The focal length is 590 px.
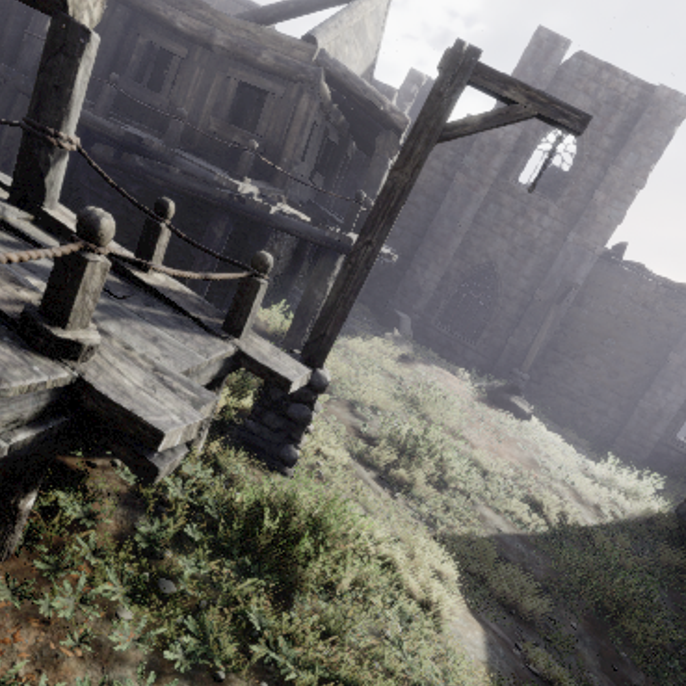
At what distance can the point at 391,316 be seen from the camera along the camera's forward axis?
67.5 ft

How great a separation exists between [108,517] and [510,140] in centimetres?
2173

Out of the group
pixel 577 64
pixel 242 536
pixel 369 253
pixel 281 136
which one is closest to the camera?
pixel 242 536

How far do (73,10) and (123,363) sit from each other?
11.6 feet

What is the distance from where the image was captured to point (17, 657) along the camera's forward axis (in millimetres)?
2946

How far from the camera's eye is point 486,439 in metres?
13.8

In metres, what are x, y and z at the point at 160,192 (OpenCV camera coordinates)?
(-4.21, -3.45, 13.33)

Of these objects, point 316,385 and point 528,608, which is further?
point 528,608

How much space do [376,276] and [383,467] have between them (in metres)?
14.9

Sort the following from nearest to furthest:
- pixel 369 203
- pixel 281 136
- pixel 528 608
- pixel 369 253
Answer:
1. pixel 369 253
2. pixel 528 608
3. pixel 369 203
4. pixel 281 136

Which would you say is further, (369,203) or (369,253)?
(369,203)

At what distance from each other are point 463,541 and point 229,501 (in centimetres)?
474

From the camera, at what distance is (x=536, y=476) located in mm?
12736

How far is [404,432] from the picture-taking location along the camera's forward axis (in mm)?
11360

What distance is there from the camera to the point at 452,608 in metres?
5.69

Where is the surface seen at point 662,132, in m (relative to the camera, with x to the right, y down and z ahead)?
(11.11, -7.39, 22.19)

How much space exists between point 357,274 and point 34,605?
4289 mm

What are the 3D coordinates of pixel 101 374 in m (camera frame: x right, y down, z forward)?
(-1.34, 0.17, 3.17)

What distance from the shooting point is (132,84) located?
13112 millimetres

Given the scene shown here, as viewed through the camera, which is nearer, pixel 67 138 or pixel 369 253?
pixel 67 138

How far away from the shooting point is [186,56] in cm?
1299

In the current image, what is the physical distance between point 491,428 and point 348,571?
10073mm

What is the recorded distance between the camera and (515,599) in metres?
7.83
